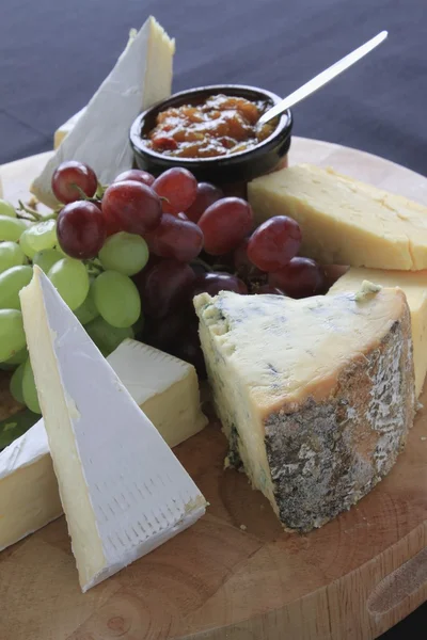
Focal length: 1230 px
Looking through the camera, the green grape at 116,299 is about 48.9 cm away.
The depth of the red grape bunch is 49.9 cm.
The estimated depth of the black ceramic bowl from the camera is 54.9 cm.
